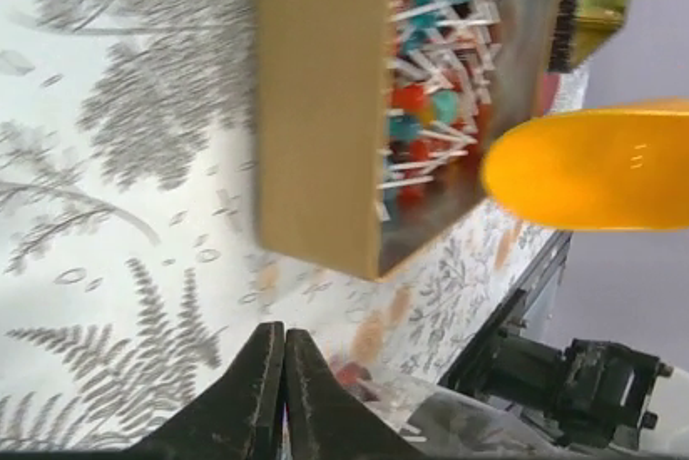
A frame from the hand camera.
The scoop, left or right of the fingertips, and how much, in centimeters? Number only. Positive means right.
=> 15.9
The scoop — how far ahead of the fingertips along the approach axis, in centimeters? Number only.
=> 12.9
